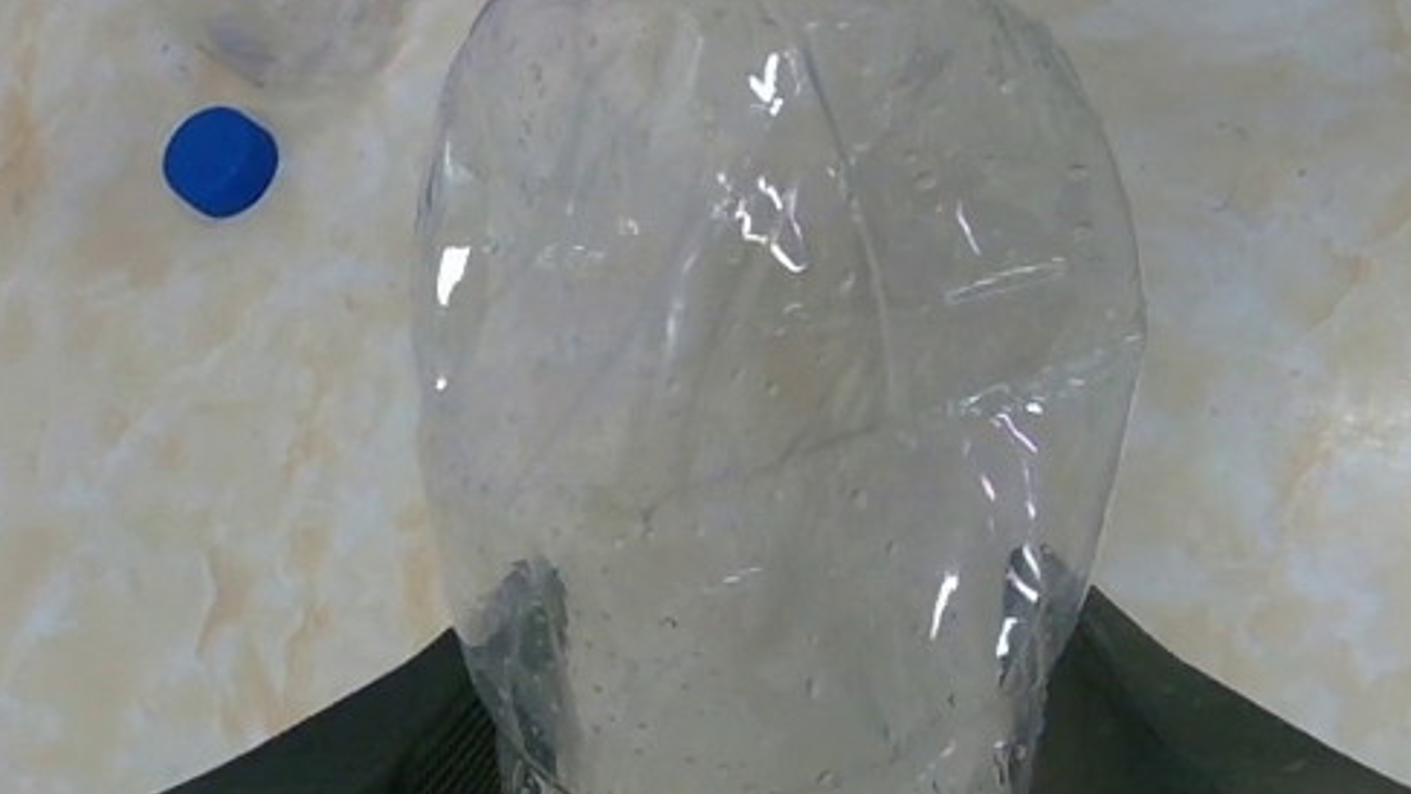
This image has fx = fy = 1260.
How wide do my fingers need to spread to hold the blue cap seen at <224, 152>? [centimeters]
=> That'd be about 3.0 centimeters.
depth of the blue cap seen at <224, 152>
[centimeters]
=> The blue cap seen at <224, 152> sits about 34.9 centimeters away.
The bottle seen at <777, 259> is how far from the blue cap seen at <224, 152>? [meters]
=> Just about 0.316 meters.
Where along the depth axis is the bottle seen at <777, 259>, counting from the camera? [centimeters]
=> 8.3 centimeters, roughly.
